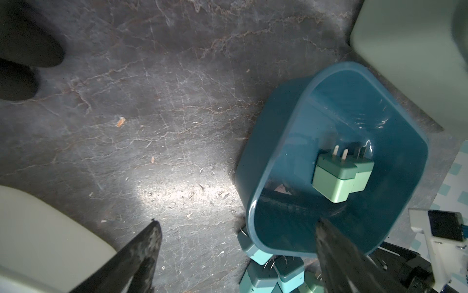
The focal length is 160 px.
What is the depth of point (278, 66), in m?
0.169
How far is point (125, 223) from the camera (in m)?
0.158
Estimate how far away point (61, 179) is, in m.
0.131
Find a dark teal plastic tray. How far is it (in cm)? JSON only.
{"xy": [337, 107], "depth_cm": 20.3}
